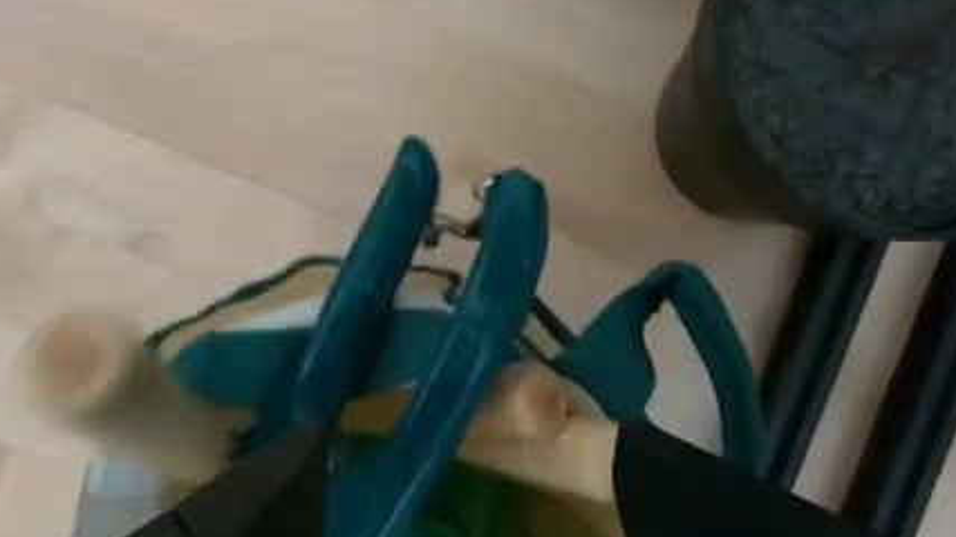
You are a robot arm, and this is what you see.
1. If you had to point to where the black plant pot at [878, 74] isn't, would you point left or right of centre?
Left
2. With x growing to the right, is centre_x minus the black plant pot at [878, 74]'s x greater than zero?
No
